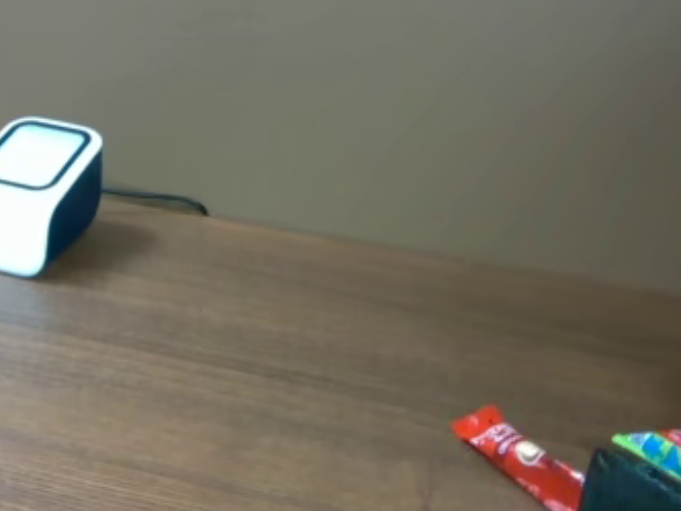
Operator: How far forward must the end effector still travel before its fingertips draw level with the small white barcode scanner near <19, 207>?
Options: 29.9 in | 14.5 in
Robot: 14.5 in
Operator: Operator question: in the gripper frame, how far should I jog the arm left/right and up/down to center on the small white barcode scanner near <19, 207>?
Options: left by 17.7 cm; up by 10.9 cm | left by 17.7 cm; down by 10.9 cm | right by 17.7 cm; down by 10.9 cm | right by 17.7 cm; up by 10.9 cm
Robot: left by 17.7 cm; down by 10.9 cm
